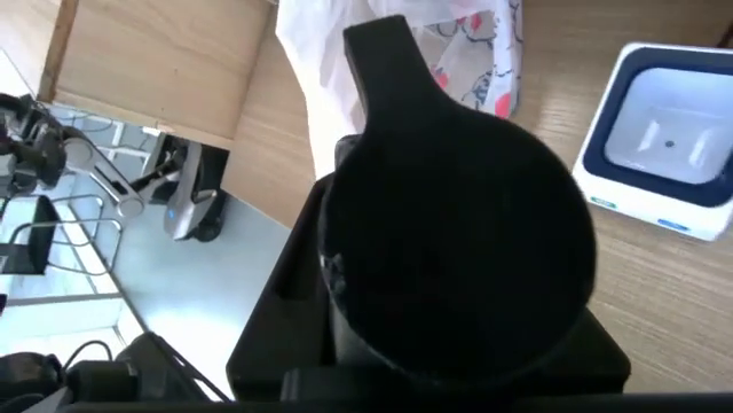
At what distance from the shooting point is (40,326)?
87.07 inches

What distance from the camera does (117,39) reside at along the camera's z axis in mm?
512

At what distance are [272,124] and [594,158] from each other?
18.01 inches

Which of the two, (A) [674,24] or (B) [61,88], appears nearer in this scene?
(A) [674,24]

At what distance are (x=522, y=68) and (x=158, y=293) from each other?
97.47 inches

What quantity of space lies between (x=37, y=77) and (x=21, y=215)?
2847mm

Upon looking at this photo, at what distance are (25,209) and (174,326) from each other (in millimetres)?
1523

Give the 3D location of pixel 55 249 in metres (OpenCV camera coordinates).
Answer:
(-2.363, 0.344, 2.816)

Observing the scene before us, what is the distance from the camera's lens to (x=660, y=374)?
266 mm

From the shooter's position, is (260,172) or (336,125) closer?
(336,125)

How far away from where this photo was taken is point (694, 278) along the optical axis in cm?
26.1

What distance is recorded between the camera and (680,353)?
26.0 cm

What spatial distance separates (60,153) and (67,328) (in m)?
1.664

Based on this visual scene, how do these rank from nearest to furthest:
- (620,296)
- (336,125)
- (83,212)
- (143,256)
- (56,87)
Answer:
1. (620,296)
2. (336,125)
3. (56,87)
4. (143,256)
5. (83,212)

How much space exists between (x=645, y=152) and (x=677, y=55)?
6.3 centimetres

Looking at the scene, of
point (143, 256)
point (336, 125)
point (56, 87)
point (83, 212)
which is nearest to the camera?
point (336, 125)

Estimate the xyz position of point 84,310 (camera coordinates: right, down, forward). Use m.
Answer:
(-1.795, 0.676, 2.357)

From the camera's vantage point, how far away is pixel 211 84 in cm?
62.2

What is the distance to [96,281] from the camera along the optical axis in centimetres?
269.9

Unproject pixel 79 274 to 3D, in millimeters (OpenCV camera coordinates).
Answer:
(-2084, 513, 2695)

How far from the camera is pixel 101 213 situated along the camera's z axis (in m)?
2.937

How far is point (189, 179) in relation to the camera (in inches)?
68.16

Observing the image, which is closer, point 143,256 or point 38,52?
point 38,52
